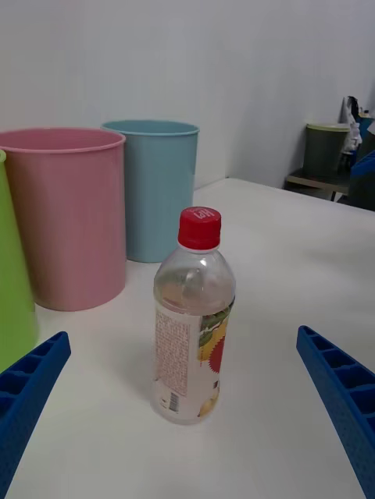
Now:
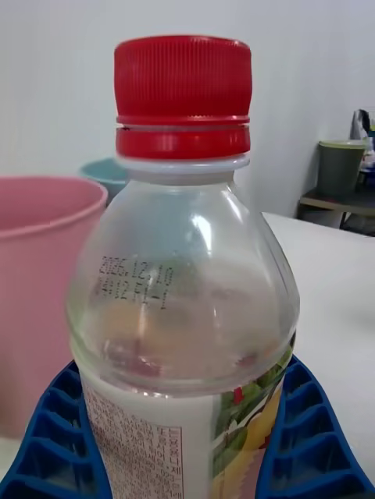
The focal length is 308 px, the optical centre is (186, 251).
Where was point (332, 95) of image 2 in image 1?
[320, 80]
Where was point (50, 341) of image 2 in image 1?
[86, 233]
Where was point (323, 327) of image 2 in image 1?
[283, 259]
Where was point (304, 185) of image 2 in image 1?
[291, 165]
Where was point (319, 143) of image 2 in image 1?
[306, 126]
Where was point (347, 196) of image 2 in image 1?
[330, 176]
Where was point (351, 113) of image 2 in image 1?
[341, 99]
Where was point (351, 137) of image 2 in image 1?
[340, 121]
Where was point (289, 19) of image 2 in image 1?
[278, 9]
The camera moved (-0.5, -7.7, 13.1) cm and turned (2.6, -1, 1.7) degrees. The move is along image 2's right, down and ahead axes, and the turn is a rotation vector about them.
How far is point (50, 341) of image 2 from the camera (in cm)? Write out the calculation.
Match in image 1: (86, 233)
Lens distortion: small
With the camera's turn undone = (86, 233) rotated by (-2.6, 1, -1.7) degrees = (92, 250)
Parallax in y = 250 − 341 = -91 px
Pixels from centre = 250 − 251 = -1 px
Depth = (focal length × move down − pixels from centre × move ahead) / parallax = (308 × (-7.7) − (-1) × 13.1) / (-91) = (-2371.6 − (-13.1)) / (-91) = -2358.5 / (-91) = 25.9 cm
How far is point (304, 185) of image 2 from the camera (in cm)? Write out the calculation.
Match in image 1: (291, 165)
Lens distortion: small
With the camera's turn undone = (291, 165) rotated by (-2.6, 1, -1.7) degrees = (293, 176)
Parallax in x = 293 − 304 = -11 px
Pixels from centre = 293 − 186 = 107 px
Depth = (focal length × move right − pixels from centre × move ahead) / parallax = (308 × (-0.5) − 107 × 13.1) / (-11) = (-154 − 1401.7) / (-11) = -1555.7 / (-11) = 141.4 cm
